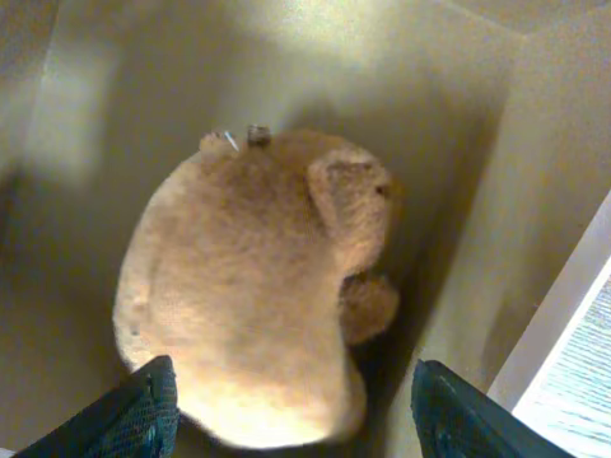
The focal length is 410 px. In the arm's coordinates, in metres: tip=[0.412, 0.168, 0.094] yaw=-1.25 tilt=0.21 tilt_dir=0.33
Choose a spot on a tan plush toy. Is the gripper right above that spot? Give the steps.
Tan plush toy: at (250, 294)
Going straight down, the gripper lands at: (299, 310)
Gap right in the picture ~ -0.015 m
Gap up in the picture ~ 0.005 m
Picture right, in the arm's axes = (cos(yaw), sin(yaw)) = (cos(-1.25), sin(-1.25)) = (0.315, -0.949)
Picture up, in the arm's axes = (-sin(yaw), cos(yaw)) = (0.949, 0.315)
Move = gap right * picture right + gap up * picture up = -0.015 * (0.315, -0.949) + 0.005 * (0.949, 0.315) = (0.000, 0.016) m
Goal = tip + move = (0.412, 0.168) + (0.000, 0.016) = (0.412, 0.184) m
Length of the move = sqrt(0.000**2 + 0.016**2) = 0.016 m
Lined up (within 0.02 m)? 0.016 < 0.02, so yes
